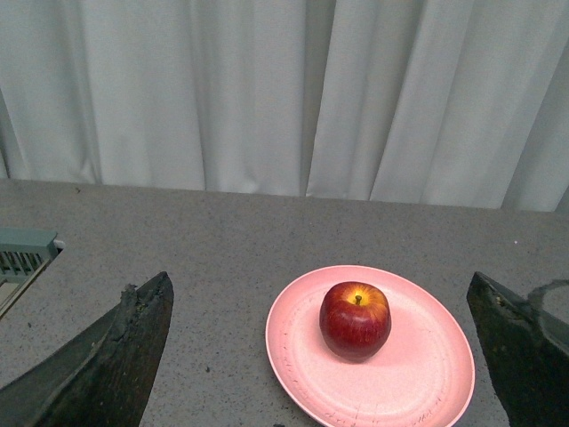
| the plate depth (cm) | 37.4 |
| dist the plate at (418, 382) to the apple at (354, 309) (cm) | 10.9 |
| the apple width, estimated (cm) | 7.3 |
